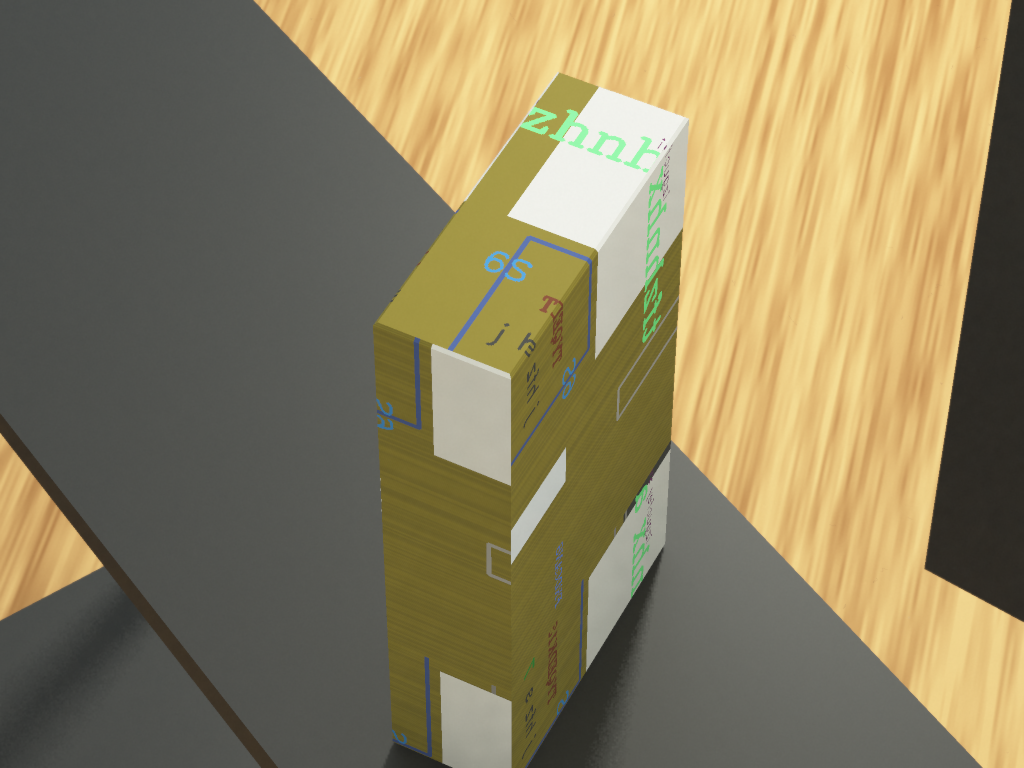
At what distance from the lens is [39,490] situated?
135.6 cm

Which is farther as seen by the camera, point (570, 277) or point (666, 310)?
point (666, 310)

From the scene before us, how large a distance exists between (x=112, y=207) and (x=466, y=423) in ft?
0.912

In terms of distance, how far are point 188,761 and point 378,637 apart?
36.3cm

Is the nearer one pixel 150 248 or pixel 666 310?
pixel 666 310

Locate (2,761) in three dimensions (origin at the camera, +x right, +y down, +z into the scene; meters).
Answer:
(-0.192, 0.142, 1.255)

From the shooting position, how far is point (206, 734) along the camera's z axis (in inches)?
49.72

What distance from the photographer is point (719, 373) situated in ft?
4.583

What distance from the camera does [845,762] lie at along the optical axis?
883 mm

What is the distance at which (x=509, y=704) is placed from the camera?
846 mm

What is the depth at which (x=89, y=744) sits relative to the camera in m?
1.260

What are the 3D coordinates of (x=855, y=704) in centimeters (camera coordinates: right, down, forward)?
(9.3, 8.6, 89.5)

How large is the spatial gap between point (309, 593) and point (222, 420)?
0.224 feet

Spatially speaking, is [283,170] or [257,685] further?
[283,170]

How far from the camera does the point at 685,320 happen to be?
1416 millimetres

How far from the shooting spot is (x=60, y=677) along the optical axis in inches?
50.40

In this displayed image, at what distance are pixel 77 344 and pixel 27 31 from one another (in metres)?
0.137
